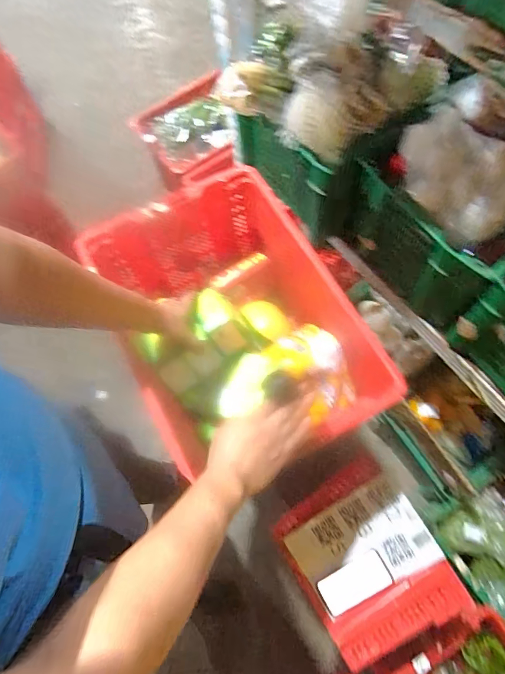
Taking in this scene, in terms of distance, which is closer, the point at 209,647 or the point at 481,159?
the point at 481,159

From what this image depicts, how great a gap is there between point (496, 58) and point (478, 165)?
24.4 cm

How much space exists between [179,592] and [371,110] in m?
0.88

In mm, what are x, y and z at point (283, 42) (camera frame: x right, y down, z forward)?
(69, -576, 848)

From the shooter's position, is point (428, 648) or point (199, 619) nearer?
point (428, 648)

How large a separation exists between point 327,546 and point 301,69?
0.99 m

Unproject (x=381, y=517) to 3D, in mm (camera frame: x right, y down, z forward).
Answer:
(297, 415, 796)

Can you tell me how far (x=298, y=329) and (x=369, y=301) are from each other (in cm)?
64.6

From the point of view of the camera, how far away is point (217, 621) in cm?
125.4

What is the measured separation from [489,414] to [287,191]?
3.137ft

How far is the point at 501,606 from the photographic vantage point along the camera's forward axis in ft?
3.27

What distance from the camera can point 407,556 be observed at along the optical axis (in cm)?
76.4

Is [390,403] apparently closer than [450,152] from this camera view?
Yes

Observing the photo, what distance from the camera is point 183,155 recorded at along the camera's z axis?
1.72 metres

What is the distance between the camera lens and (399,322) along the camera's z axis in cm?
133.8

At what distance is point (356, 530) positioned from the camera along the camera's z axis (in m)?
0.80

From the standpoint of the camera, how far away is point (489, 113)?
767mm

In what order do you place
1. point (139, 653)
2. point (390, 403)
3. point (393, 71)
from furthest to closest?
point (393, 71), point (390, 403), point (139, 653)

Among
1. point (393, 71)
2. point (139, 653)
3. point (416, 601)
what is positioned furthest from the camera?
point (393, 71)

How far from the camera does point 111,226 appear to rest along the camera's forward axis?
2.557 ft

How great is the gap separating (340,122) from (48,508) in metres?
0.83

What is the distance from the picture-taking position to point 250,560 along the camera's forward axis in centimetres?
119.3

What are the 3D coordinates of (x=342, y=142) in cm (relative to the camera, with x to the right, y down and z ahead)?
(19.0, -38.4, 82.7)
